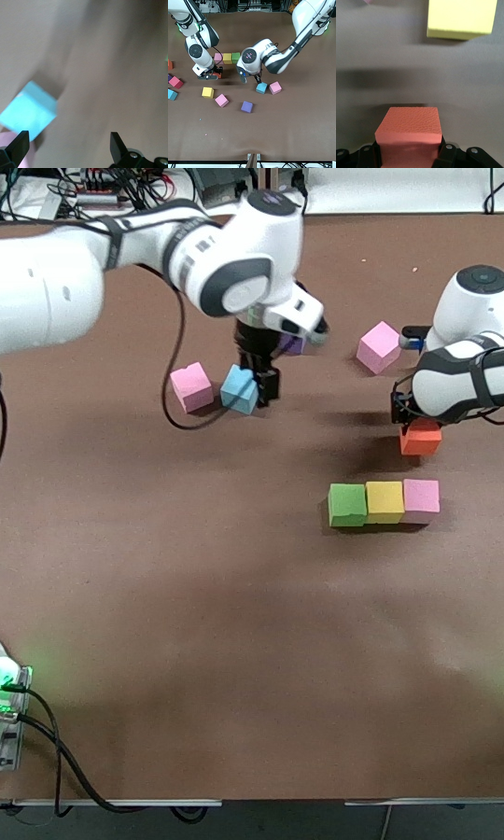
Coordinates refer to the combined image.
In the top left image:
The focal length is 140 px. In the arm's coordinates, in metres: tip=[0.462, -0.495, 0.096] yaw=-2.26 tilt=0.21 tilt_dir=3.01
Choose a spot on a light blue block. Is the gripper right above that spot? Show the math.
Light blue block: pixel (27, 110)
Going straight down, the gripper lands at: (67, 105)
Gap right in the image ≈ -0.056 m
Gap up in the image ≈ 0.021 m, ignoring height (the point only appears below the landing spot because of the viewpoint)
Image right, in the arm's axes = (cos(yaw), sin(yaw)) = (cos(-2.26), sin(-2.26)) = (-0.636, -0.772)
Image up, in the arm's axes = (-sin(yaw), cos(yaw)) = (0.772, -0.636)
Move = gap right * image right + gap up * image up = -0.056 * (-0.636, -0.772) + 0.021 * (0.772, -0.636) = (0.052, 0.030) m
Target = tip + move = (0.462, -0.495) + (0.052, 0.030) = (0.514, -0.465) m
Distance to move = sqrt(0.052^2 + 0.030^2) = 0.060 m
Lined up (within 0.02 m)? 0.060 >= 0.02, so no
